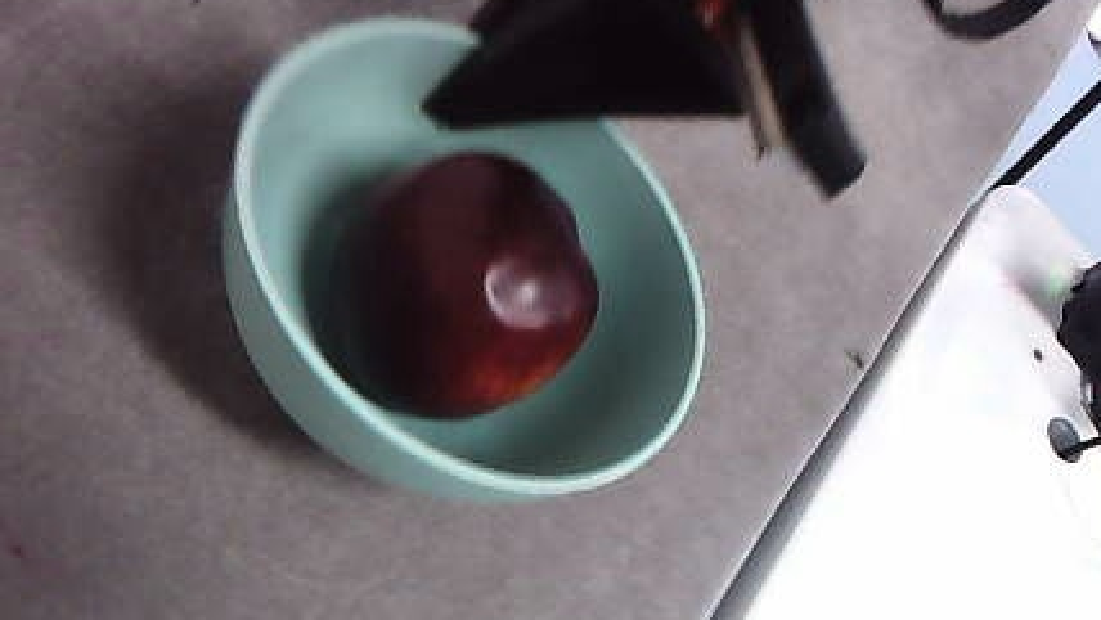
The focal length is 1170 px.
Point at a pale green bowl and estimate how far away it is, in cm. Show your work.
Pixel: (333, 122)
Opposite edges: (225, 259), (693, 259)
Span in the image = 693 - 225 = 468 px
True span: about 11.8 cm
Distance = focal length * true span / span in the image = 1170 * 11.8 / 468 = 29.5 cm
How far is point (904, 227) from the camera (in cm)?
46.6
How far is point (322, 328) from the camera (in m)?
0.304
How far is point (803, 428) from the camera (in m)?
0.402
